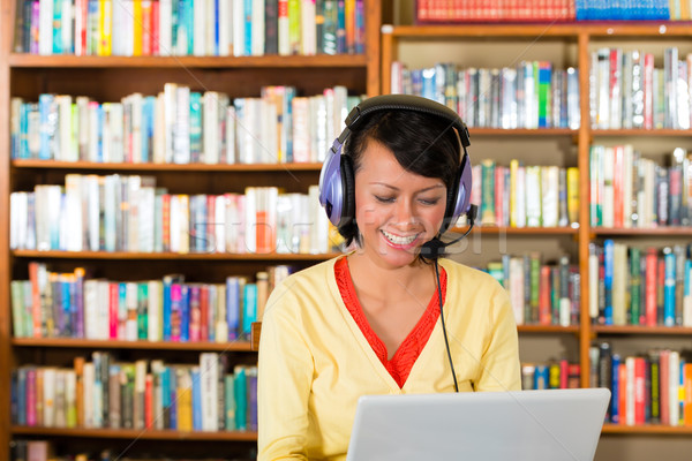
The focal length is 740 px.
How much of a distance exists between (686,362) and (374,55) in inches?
61.9

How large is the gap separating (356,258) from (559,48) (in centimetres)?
181

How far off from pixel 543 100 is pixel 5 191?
1.94 metres

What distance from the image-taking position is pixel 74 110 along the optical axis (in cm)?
268

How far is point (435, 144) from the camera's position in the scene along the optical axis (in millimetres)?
1210

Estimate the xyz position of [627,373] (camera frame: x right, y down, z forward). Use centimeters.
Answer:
(100, 51, 263)

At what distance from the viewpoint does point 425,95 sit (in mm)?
2645

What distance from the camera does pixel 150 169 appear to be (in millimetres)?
2854

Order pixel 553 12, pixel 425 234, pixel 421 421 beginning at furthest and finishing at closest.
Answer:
1. pixel 553 12
2. pixel 425 234
3. pixel 421 421

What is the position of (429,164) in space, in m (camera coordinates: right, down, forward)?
(0.14, -0.11, 1.22)

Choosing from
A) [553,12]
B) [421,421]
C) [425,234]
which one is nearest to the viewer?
[421,421]

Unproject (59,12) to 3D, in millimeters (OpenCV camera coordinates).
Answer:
(-1026, -782, 2660)

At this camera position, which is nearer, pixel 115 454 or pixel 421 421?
pixel 421 421

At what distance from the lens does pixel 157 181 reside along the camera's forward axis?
9.52 ft

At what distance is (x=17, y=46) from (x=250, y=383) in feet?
4.86

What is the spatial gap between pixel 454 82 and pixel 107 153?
1268 millimetres

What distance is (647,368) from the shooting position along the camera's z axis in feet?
8.61

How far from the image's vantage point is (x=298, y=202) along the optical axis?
265 centimetres

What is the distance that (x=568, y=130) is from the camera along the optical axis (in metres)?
2.59

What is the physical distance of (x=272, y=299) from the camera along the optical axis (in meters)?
1.29

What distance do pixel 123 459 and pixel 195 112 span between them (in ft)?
4.30

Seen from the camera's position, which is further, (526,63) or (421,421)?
(526,63)

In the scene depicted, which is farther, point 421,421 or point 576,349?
point 576,349
